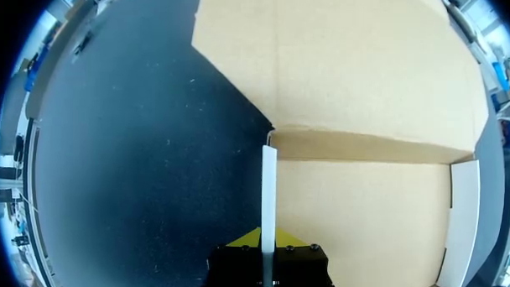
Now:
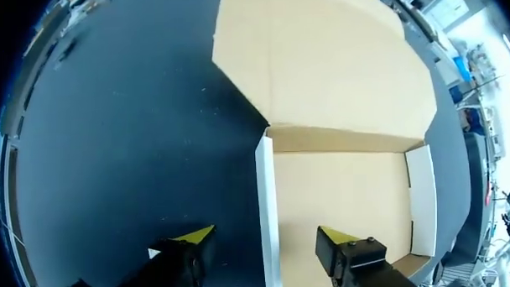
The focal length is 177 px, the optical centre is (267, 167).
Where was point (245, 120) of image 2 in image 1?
[239, 117]
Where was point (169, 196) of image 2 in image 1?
[152, 199]
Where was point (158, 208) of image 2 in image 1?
[142, 209]
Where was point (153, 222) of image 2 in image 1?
[138, 223]
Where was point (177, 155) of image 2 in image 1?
[162, 156]
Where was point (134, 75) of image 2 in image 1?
[134, 67]
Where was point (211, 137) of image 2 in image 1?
[198, 136]
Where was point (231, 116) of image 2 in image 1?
[224, 111]
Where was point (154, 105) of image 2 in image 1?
[147, 98]
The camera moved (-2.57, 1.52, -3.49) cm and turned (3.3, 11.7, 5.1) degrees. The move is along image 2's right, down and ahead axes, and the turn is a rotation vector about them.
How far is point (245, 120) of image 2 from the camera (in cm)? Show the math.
In image 1: (239, 117)
Lens distortion: small
Without the rotation = (239, 117) rotated by (-3.3, -11.7, -5.1) degrees = (197, 130)
Parallax in x = 197 - 245 = -48 px
Pixels from centre = 197 - 267 = -70 px
Depth = (focal length * move right - pixels from centre * move ahead) / parallax = (177 * (-2.57) - (-70) * (-3.49)) / (-48) = (-454.89 - 244.3) / (-48) = -699.19 / (-48) = 14.6 cm
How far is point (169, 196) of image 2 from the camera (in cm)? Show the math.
In image 1: (152, 199)
Lens distortion: too large to triangulate
Depth ~ 12.4 cm
